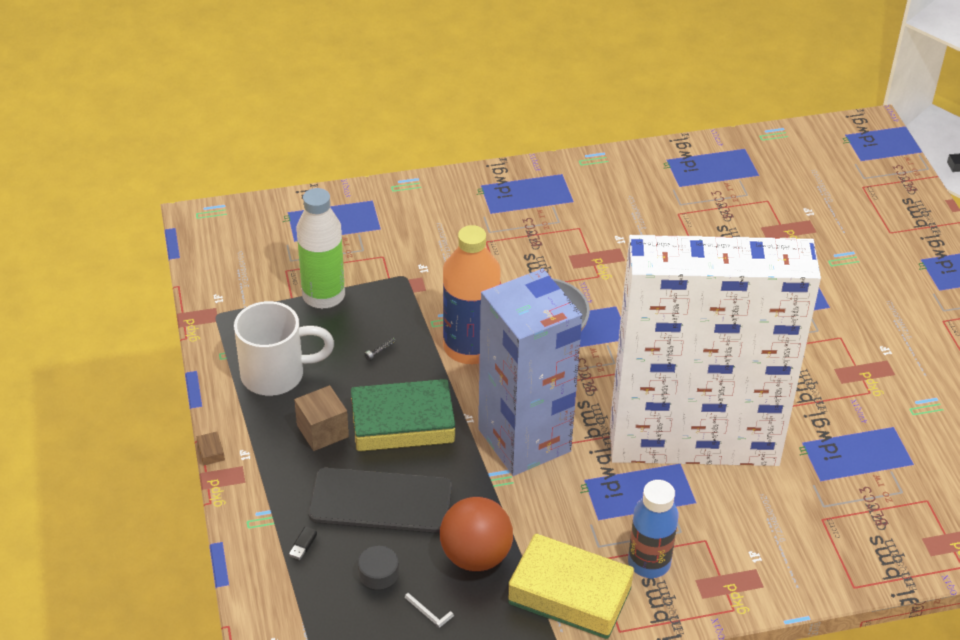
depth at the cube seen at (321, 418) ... 178 cm
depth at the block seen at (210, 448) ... 178 cm
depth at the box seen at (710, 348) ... 167 cm
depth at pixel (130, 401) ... 281 cm
